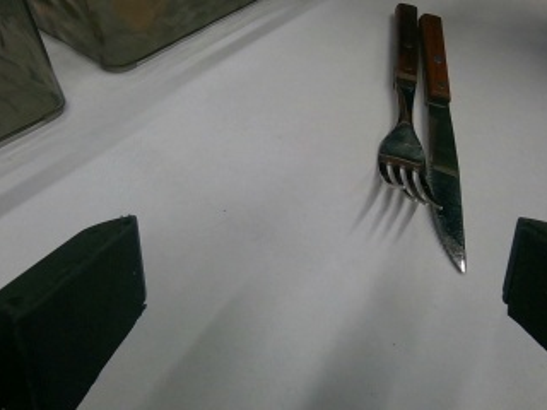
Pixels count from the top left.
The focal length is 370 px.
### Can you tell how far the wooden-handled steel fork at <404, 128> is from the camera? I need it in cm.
19 cm.

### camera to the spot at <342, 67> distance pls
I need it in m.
0.23 m.

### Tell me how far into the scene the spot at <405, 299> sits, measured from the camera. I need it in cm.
14 cm.

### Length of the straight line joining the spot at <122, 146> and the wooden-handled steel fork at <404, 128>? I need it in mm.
138 mm.

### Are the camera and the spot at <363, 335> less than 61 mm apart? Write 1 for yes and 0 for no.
0

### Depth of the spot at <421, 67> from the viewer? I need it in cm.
23 cm.

